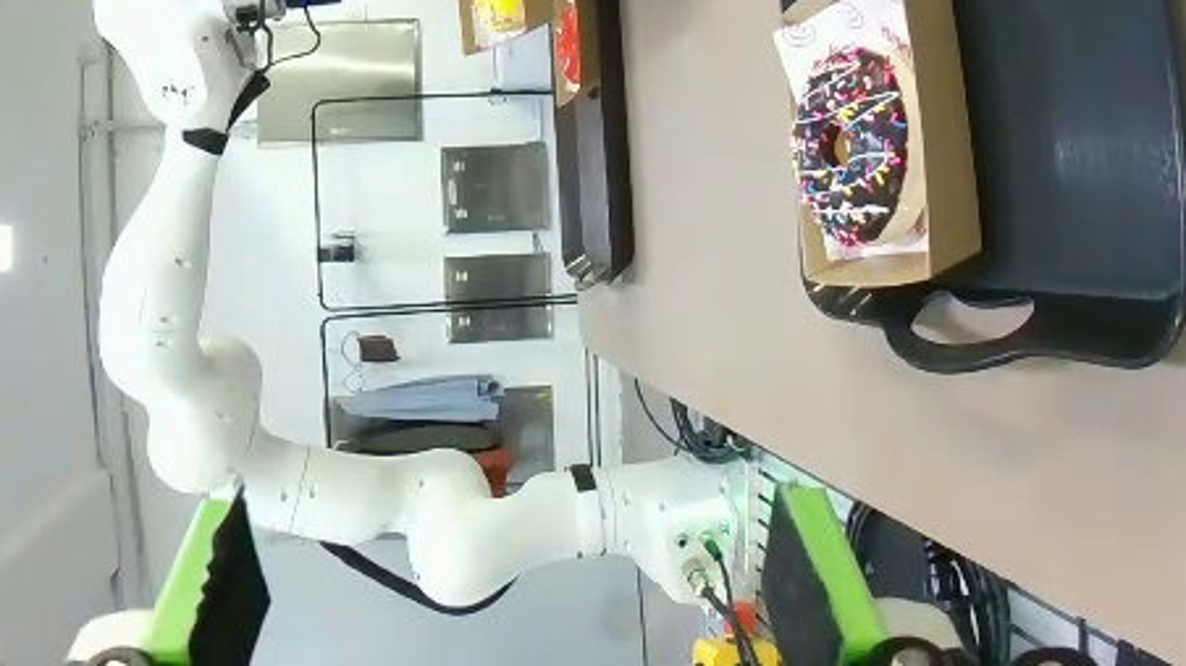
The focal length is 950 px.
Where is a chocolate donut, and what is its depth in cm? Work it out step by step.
Position in the image: (851, 108)
Endpoints: (850, 48), (850, 245)
Size in the image = 245 − 48 = 197 px
Real size ≈ 8.9 cm
Depth = focal length × real size / size in the image = 950 × 8.9 / 197 = 42.9 cm
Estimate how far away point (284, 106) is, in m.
4.353
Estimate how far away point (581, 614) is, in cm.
440.6
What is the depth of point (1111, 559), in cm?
28.4
